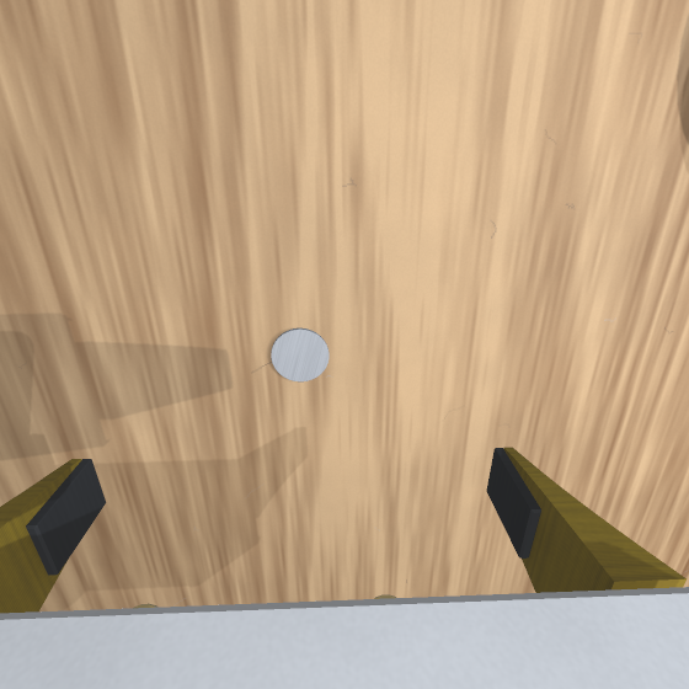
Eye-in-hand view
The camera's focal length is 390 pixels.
> How far does the coin at (299, 354) lie from the point of view of this shot?
Options: 807 mm | 174 mm | 374 mm
174 mm
> the depth at point (163, 64)?
Options: 131 mm | 228 mm
131 mm
> Order point (89, 55) and point (646, 342) by distance to the camera: which is closest?
Options: point (89, 55) | point (646, 342)
point (89, 55)
> Please give distance of the coin at (299, 354) from point (378, 110).
Options: 214 mm | 100 mm
100 mm
> Is point (411, 348) nearer to the point the photo was taken from than point (485, 28)?
Options: No | Yes
No
> At what distance from the camera does point (378, 110) appear?
Options: 56 mm | 222 mm | 140 mm | 89 mm
140 mm
